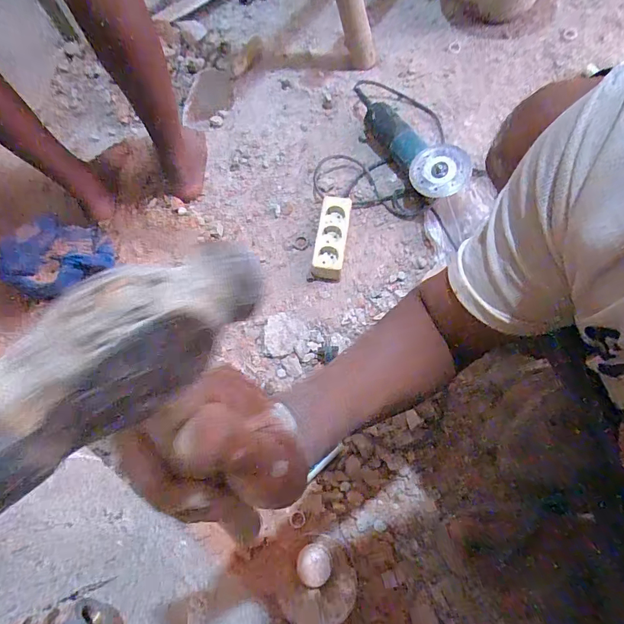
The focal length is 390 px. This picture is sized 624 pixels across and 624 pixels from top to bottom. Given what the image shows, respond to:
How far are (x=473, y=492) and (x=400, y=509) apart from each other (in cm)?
11.1

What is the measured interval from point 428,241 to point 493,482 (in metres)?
0.426

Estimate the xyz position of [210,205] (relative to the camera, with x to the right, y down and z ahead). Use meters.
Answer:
(-0.212, -0.223, 0.818)

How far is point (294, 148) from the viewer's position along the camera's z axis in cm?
85.2

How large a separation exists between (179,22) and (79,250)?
0.709m

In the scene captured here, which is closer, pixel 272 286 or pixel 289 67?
pixel 272 286

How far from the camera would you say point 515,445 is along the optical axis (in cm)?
59.2

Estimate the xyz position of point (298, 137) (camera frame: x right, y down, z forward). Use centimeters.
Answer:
(-3.0, -38.2, 86.2)

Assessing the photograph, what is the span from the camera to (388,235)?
0.767m

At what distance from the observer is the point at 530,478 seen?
58.0cm

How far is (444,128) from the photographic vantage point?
2.748ft

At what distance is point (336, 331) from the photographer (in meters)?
0.704

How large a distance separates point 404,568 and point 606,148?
0.571m

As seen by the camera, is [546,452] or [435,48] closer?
[546,452]

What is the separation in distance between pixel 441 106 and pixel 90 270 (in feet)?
2.655

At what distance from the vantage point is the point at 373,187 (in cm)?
80.4

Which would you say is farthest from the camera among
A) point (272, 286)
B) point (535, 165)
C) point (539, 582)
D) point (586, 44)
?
point (586, 44)

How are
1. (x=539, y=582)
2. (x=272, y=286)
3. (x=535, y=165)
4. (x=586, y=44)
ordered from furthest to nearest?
(x=586, y=44) > (x=272, y=286) > (x=539, y=582) > (x=535, y=165)

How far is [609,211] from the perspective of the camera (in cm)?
21.2

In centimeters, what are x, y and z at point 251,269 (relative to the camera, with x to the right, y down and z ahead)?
(-11.6, -8.3, 75.5)

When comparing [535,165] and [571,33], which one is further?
[571,33]

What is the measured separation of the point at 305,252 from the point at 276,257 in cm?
5.8

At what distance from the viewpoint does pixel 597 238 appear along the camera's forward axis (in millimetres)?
219
